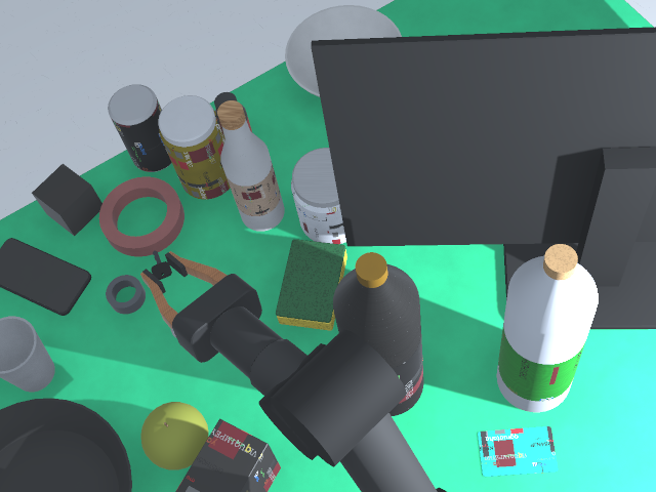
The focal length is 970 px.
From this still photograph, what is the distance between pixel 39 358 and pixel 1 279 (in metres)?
0.18

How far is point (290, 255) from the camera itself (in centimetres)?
125.0

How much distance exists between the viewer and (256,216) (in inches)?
50.14

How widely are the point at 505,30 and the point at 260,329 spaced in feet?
2.15

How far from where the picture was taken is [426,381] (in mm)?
1183

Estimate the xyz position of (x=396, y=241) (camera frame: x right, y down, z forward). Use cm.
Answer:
(8.3, -0.6, 118.0)

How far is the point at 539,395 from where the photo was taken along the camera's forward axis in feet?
3.60

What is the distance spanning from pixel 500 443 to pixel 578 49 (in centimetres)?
49.2

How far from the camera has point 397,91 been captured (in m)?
0.92

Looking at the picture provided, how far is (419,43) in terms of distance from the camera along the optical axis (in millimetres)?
857

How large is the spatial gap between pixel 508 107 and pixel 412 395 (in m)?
0.38

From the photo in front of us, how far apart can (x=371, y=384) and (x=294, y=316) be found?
16.08 inches

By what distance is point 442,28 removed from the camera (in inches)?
56.70

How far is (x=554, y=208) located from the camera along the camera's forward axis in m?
1.10

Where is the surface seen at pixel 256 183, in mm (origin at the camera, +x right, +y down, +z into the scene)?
(-88, -77, 1207)

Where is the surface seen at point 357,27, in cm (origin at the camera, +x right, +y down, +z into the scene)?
(4.3, -32.2, 143.3)

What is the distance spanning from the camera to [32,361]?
1.16 m
